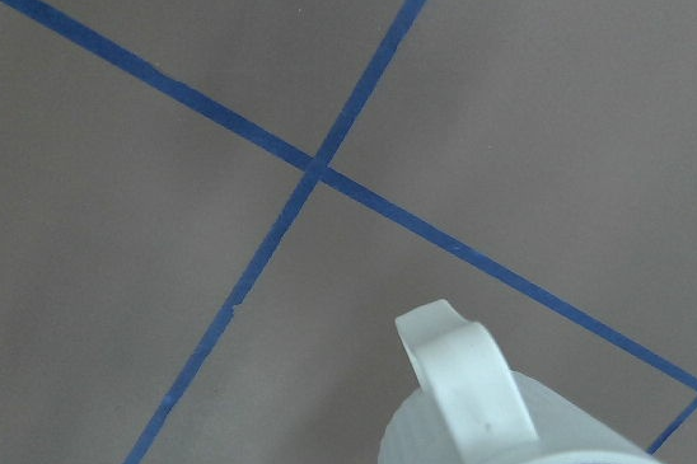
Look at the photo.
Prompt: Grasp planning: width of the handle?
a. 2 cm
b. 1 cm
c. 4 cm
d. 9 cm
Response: a.

